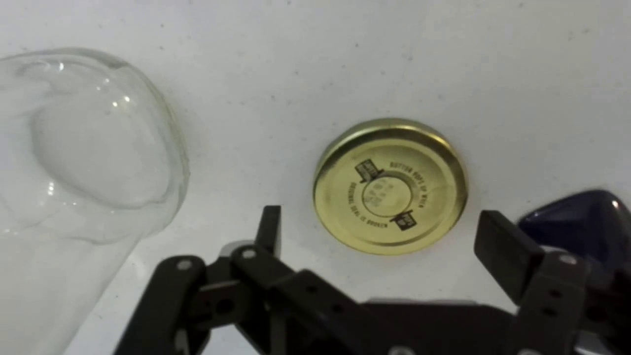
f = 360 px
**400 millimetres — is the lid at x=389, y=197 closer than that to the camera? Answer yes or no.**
Yes

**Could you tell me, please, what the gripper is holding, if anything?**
The gripper doesn't appear to be holding anything, as its fingers are open.

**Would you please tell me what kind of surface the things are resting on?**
A white, lightly speckled surface

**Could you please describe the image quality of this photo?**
Slightly soft, but clear enough

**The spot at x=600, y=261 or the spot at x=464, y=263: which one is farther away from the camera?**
The spot at x=464, y=263

